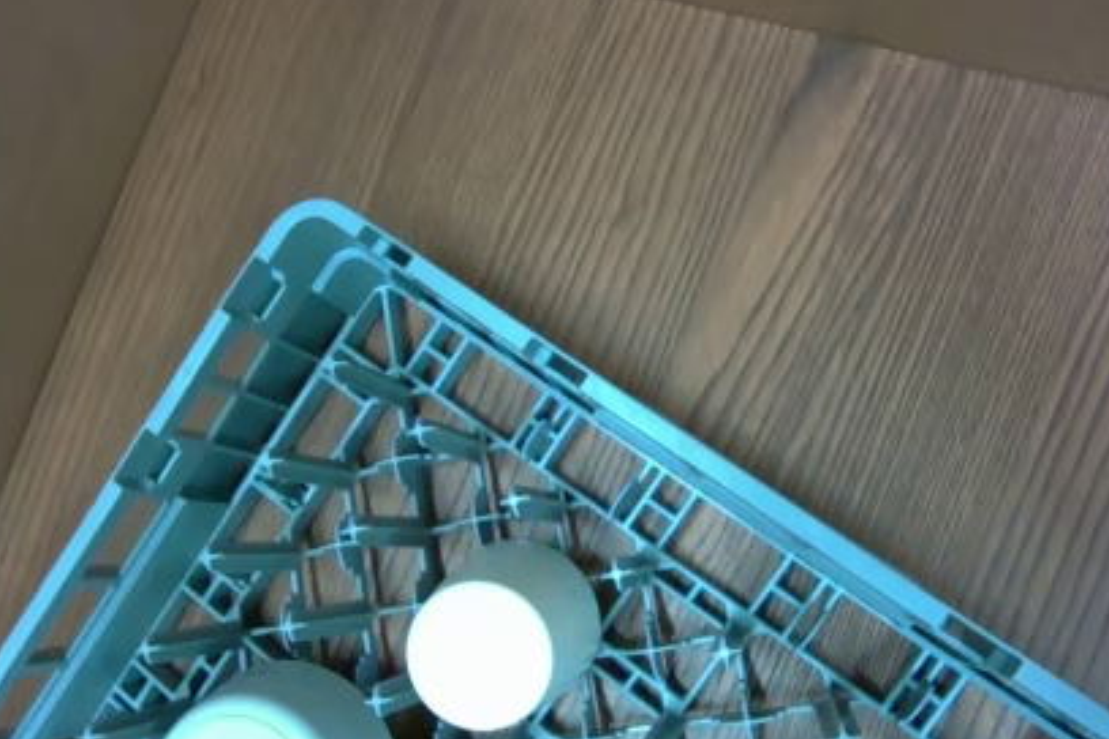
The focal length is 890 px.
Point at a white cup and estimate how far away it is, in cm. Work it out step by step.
Location: (485, 653)
Edges: (445, 579), (560, 694)
Apparent size = sqrt((560 - 445)^2 + (694 - 579)^2) = 163 px
Real size ≈ 6.2 cm
Distance from the camera = focal length * real size / apparent size = 890 * 6.2 / 163 = 33.9 cm
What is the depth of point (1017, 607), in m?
0.399
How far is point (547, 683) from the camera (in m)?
0.327
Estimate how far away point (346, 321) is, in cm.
48.0
